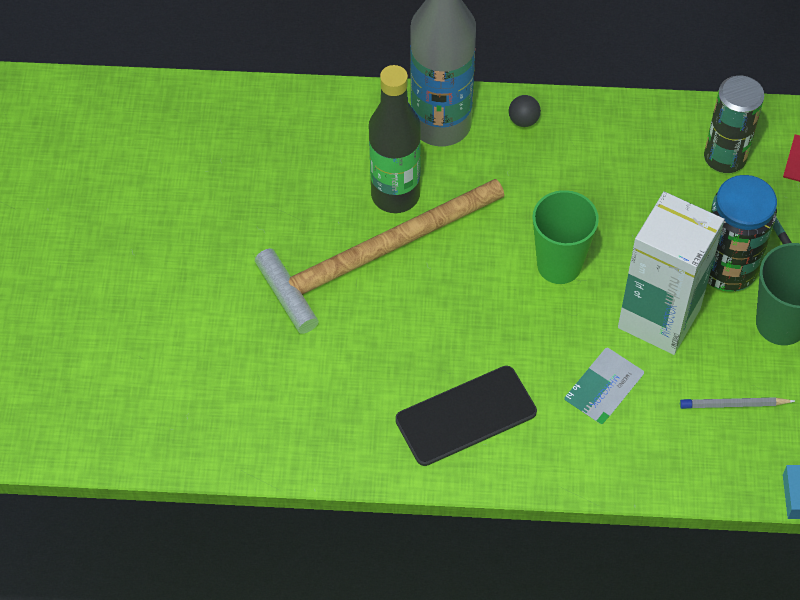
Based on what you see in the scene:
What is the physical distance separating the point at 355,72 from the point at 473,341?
1.171m

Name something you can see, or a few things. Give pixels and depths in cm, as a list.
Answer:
- phone (465, 415): 205.0 cm
- card (604, 385): 207.7 cm

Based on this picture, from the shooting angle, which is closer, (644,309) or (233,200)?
(644,309)

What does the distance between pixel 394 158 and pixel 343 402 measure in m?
0.288

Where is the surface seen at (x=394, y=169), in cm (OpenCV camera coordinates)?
(-0.6, -15.2, 211.9)

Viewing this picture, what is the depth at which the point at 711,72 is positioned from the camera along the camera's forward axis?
3.173 m

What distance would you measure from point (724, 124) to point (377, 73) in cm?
113.1

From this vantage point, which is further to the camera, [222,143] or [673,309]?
[222,143]

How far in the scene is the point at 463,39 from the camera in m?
2.088

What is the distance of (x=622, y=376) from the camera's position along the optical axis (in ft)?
6.832

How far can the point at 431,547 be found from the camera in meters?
2.722

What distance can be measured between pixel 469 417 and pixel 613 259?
0.909 feet

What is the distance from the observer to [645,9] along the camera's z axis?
10.649 feet

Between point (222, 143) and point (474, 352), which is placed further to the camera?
point (222, 143)

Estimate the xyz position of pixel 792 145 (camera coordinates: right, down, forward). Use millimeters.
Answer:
(484, -190, 2243)

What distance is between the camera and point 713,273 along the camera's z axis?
83.28 inches

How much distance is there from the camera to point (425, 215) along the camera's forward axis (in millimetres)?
2167

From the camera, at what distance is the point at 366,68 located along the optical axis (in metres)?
3.182
